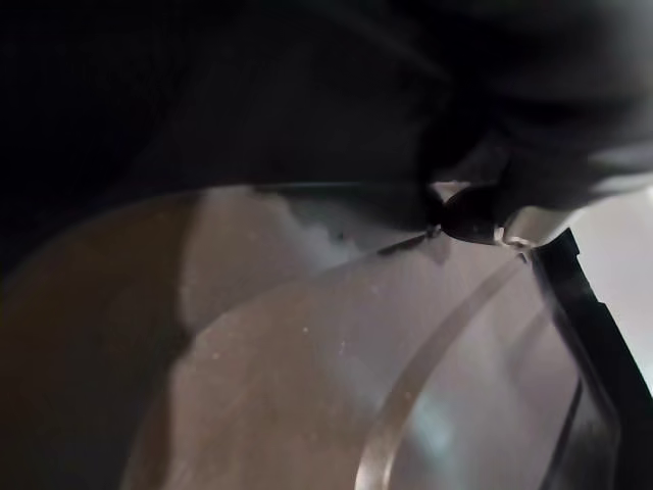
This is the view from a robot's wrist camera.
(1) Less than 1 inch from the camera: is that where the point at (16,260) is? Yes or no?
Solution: no
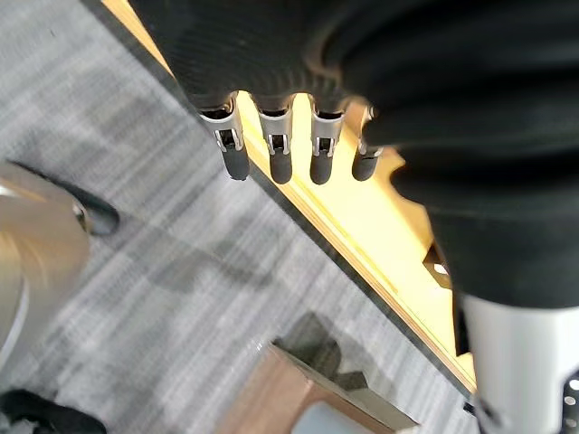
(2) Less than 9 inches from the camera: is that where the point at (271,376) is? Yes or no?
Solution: no
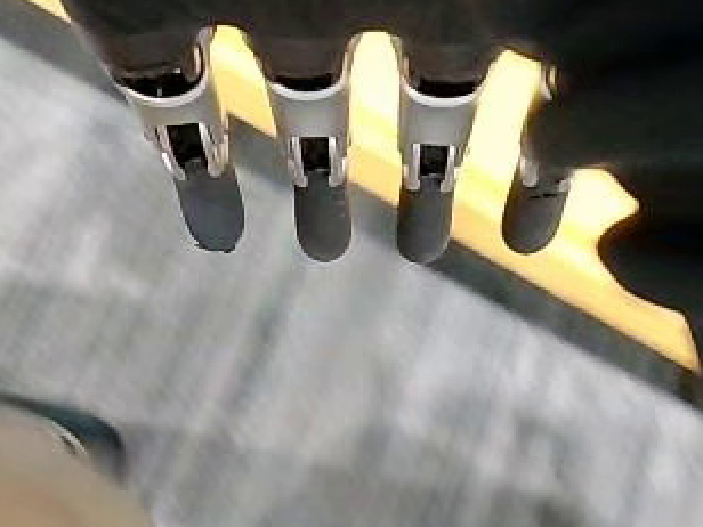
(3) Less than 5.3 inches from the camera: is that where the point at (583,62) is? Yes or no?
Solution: yes
